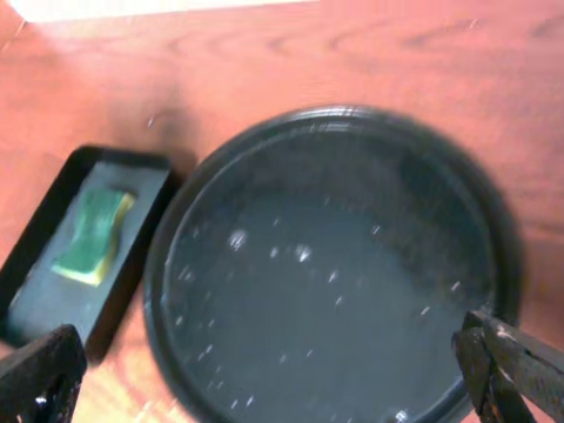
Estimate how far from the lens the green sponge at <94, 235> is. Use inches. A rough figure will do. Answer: 18 inches
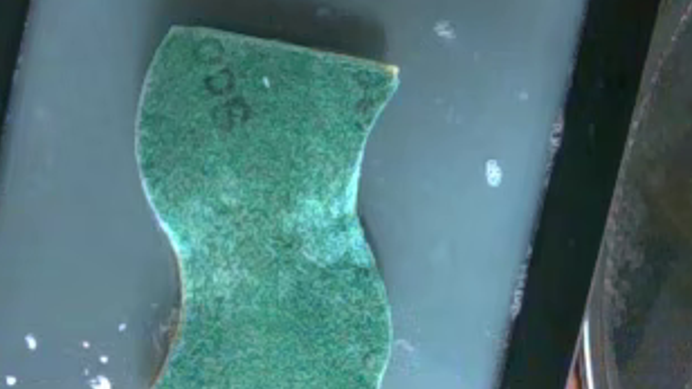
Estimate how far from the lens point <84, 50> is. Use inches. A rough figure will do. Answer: 9 inches
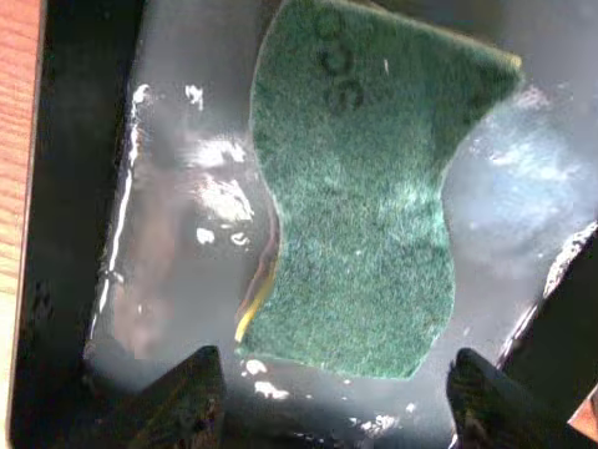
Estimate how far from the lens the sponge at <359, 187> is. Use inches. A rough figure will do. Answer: 5 inches
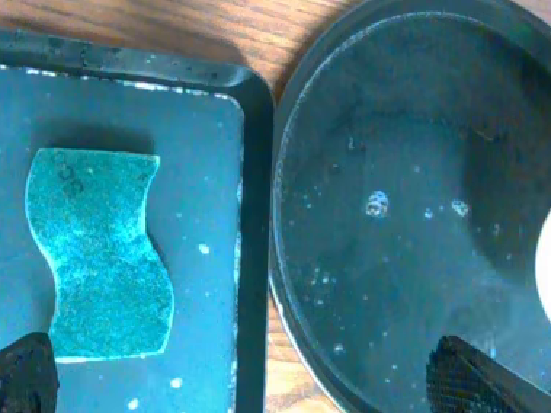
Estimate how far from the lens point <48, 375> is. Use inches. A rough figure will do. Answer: 4 inches
